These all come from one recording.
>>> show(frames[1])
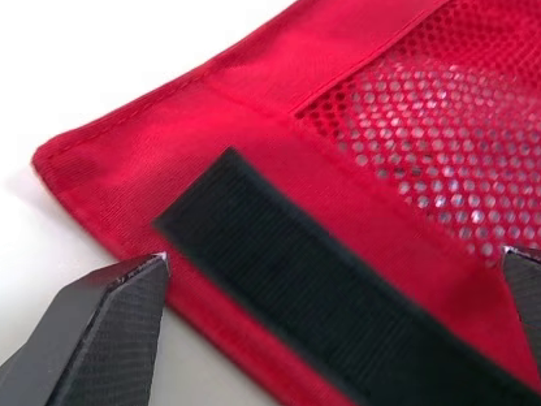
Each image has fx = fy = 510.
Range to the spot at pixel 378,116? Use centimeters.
Approx. 12.7 cm
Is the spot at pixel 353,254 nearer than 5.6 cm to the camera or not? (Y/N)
N
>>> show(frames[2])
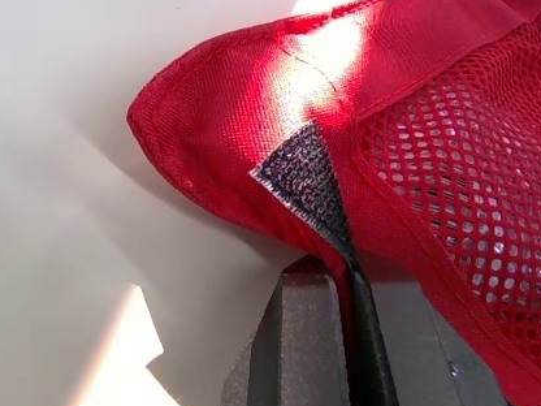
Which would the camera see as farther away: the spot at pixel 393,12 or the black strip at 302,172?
The spot at pixel 393,12
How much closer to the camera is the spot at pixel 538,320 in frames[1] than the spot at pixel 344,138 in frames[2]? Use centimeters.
2.2 cm
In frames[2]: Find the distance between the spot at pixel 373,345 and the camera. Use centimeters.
Approx. 6.7 cm
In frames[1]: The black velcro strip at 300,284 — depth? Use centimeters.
Approx. 10.4 cm
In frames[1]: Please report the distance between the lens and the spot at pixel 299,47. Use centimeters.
Approx. 14.1 cm
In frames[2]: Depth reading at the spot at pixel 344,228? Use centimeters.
Approx. 9.5 cm
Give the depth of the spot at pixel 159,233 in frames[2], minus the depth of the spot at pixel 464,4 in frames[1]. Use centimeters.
-5.8 cm
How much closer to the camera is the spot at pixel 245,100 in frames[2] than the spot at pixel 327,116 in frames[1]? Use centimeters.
2.5 cm
